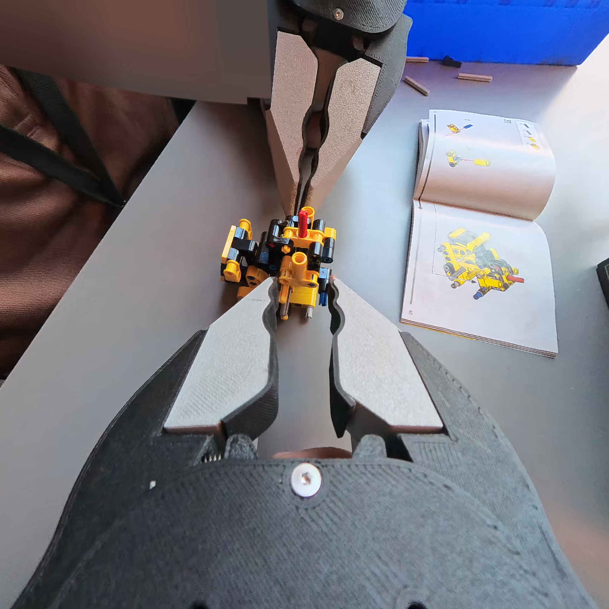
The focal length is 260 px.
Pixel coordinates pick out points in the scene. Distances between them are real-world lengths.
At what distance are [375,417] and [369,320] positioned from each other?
0.137 feet

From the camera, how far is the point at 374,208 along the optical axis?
22.3 cm

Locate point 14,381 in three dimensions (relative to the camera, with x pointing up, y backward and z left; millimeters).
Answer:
(-48, -159, 180)

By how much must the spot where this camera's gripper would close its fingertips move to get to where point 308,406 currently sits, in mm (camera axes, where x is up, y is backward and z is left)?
(-75, -1, -3)

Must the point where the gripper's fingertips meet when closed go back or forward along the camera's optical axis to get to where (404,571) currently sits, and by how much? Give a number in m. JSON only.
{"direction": "back", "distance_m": 0.113}

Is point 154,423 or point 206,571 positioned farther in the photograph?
point 154,423

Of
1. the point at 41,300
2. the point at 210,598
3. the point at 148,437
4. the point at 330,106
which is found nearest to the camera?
the point at 210,598

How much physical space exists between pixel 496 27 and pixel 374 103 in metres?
0.305

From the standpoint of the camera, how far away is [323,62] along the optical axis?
6.59 inches

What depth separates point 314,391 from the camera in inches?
6.21

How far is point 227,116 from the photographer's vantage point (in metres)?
0.278

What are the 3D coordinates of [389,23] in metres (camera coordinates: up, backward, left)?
(0.161, -0.146, -0.049)

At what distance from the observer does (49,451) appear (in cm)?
14.3

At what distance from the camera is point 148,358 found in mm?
165

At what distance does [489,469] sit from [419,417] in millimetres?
16

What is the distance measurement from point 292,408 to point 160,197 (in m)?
0.212

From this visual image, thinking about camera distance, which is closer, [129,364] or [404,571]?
[404,571]

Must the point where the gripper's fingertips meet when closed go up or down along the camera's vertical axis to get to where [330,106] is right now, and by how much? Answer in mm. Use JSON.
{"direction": "up", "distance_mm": 104}

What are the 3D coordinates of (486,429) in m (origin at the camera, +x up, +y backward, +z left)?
(-0.031, -0.063, -0.045)

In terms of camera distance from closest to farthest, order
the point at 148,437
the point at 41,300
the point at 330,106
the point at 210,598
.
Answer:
the point at 210,598, the point at 148,437, the point at 330,106, the point at 41,300

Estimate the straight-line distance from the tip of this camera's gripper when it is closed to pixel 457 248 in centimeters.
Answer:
13.0

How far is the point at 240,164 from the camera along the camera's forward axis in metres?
0.246

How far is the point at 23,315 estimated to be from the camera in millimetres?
172

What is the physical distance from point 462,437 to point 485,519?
0.061 ft

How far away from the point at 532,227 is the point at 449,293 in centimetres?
9.9

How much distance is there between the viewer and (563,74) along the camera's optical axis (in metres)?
0.319

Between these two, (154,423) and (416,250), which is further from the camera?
(416,250)
